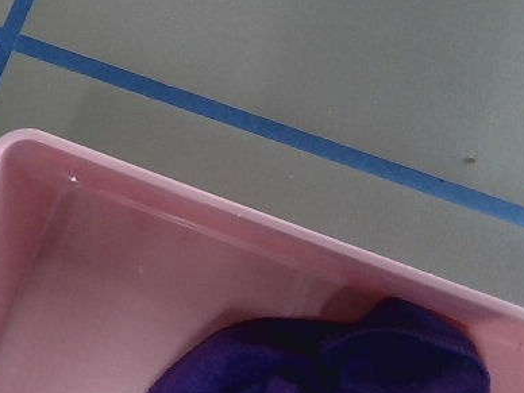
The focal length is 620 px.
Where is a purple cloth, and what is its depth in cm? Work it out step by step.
Pixel: (332, 380)
Edges: (168, 369), (485, 369)
Size in the image = 485 - 168 = 317 px
True size ≈ 15.4 cm
Distance from the camera = focal length * true size / size in the image = 620 * 15.4 / 317 = 30.1 cm
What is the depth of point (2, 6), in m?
0.35
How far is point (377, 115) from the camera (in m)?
0.35
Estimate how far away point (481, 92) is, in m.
0.35
